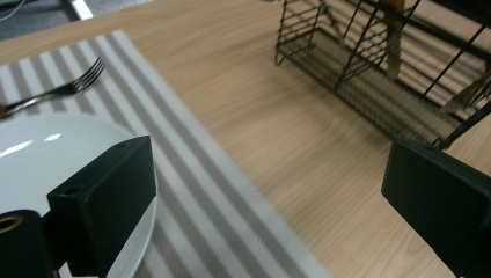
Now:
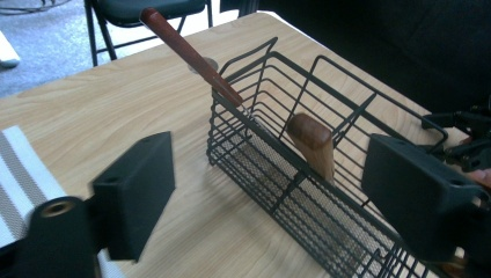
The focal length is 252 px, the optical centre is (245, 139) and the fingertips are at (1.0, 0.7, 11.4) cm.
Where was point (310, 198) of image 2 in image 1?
[374, 69]
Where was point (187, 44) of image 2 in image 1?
out of view
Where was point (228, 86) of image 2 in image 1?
out of view
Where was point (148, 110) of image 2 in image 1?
[222, 24]
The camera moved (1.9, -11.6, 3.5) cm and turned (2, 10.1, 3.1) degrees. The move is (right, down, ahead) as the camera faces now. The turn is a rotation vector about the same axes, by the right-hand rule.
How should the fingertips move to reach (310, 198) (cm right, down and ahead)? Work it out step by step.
Same point in image 1: (374, 69)
Lens distortion: small
With the camera's turn undone = (374, 69) rotated by (-2, -10.1, -3.1) degrees = (318, 78)
Parallax in y = 78 - 198 = -120 px
Pixels from centre = 78 - 139 = -61 px
Depth = (focal length * move down - pixels from centre * move ahead) / parallax = (252 * (-11.6) - (-61) * 3.5) / (-120) = (-2923.2 - (-213.5)) / (-120) = -2709.7 / (-120) = 22.6 cm
Right of the camera = (x - centre x) * depth / focal length = (310 - 245) * 22.6 / 252 = 5.8 cm
Down from the camera = (y - centre y) * depth / focal length = (198 - 139) * 22.6 / 252 = 5.3 cm
From the fingertips = (right, down, depth) - fingertips = (5.8, 5.3, 22.6) - (1.0, 0.7, 11.4) = (4.8, 4.6, 11.2) cm
Between the fingers? no
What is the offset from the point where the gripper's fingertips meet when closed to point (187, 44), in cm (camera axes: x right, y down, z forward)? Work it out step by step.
Same point in image 1: out of view, so can't triangulate
Estimated depth: about 15.6 cm
Right of the camera = (x - centre x) * depth / focal length = (187 - 245) * 15.6 / 252 = -3.6 cm
Down from the camera = (y - centre y) * depth / focal length = (44 - 139) * 15.6 / 252 = -5.9 cm
From the fingertips = (right, down, depth) - fingertips = (-3.6, -5.9, 15.6) - (1.0, 0.7, 11.4) = (-4.6, -6.6, 4.2) cm
Between the fingers? no
